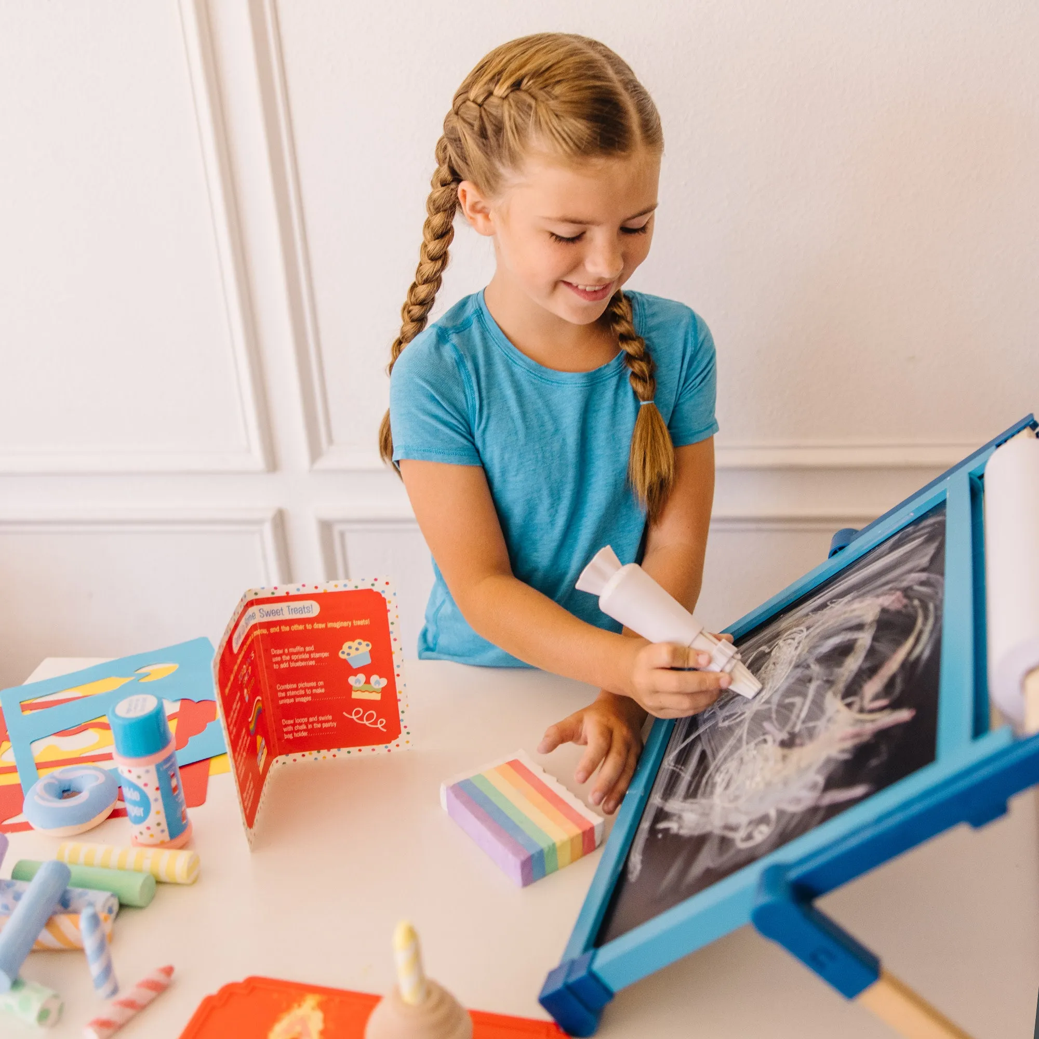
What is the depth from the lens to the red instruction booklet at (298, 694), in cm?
89.2
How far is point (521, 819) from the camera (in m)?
0.80
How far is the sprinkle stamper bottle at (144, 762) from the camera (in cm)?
77.9
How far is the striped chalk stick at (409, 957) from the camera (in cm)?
52.8
